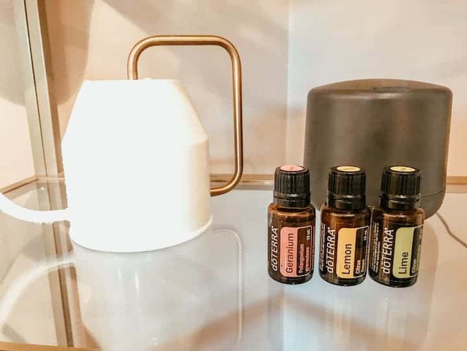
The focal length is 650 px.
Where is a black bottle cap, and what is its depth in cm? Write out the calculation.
Location: (346, 188)
Endpoints: (344, 166), (348, 209)
Size in the image = √((348 - 344)² + (209 - 166)²) = 43 px
Actual size ≈ 2.6 cm
Distance = focal length · actual size / size in the image = 650 · 2.6 / 43 = 39.3 cm
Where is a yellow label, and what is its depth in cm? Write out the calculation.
Location: (403, 252)
Endpoints: (400, 277), (406, 227)
Size in the image = √((406 - 400)² + (277 - 227)²) = 50 px
Actual size ≈ 3.0 cm
Distance = focal length · actual size / size in the image = 650 · 3.0 / 50 = 39.0 cm
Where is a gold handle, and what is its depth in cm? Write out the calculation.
Location: (235, 86)
Endpoints: (170, 35), (242, 173)
Size in the image = √((242 - 170)² + (173 - 35)²) = 156 px
Actual size ≈ 11.5 cm
Distance = focal length · actual size / size in the image = 650 · 11.5 / 156 = 47.9 cm
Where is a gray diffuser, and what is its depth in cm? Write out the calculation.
Location: (379, 134)
Endpoints: (306, 130), (447, 138)
Size in the image = √((447 - 306)² + (138 - 130)²) = 141 px
Actual size ≈ 9.6 cm
Distance = focal length · actual size / size in the image = 650 · 9.6 / 141 = 44.3 cm
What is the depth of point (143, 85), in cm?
41.8
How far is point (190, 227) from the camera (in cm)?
44.6
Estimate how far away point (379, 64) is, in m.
0.596
